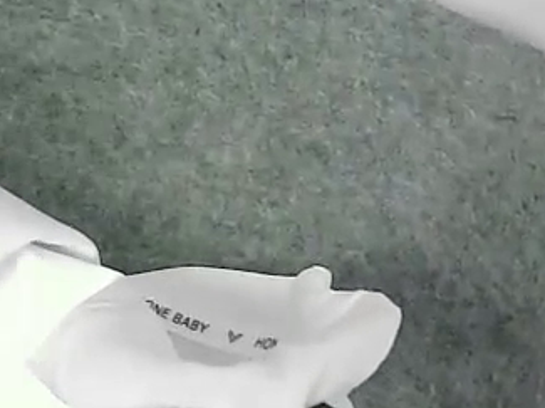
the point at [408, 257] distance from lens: 314 mm
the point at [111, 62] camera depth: 313 mm
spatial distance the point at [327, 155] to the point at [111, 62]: 94 mm
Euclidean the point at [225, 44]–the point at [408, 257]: 117 mm
